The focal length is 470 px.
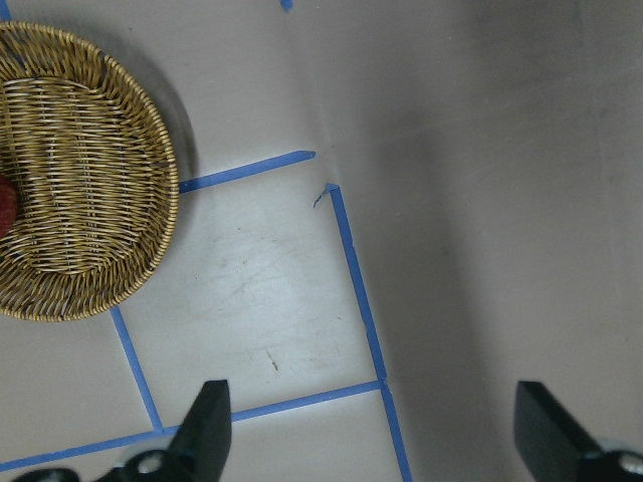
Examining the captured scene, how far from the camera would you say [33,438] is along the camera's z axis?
490 millimetres

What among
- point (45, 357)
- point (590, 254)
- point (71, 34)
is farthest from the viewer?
point (45, 357)

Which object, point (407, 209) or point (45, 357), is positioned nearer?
point (407, 209)

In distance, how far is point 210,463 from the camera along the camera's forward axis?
0.373 feet

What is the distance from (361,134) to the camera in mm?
411

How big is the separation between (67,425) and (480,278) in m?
0.445

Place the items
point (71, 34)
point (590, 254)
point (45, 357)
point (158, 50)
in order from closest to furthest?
1. point (71, 34)
2. point (158, 50)
3. point (590, 254)
4. point (45, 357)

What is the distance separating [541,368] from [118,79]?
464 millimetres

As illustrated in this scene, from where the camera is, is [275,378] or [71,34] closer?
[71,34]

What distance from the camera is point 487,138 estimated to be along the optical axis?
0.410m

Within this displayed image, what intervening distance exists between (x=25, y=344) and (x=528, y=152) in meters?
0.513

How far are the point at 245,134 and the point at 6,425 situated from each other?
397mm

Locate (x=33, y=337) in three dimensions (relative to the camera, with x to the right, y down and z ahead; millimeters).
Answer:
(-293, 97, 462)

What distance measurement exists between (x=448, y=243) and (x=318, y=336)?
15.3 centimetres

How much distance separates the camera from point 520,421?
0.134 meters

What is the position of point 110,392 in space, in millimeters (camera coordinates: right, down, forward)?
(-223, 154, 475)

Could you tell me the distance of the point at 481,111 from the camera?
0.405 metres

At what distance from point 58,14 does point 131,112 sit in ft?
0.329

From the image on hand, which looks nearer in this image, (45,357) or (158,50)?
(158,50)

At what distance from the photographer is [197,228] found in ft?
1.422

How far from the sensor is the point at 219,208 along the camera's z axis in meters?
0.429

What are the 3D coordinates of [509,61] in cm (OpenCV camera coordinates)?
(15.1, -15.0, 39.4)

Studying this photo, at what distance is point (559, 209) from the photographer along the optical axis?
425 millimetres
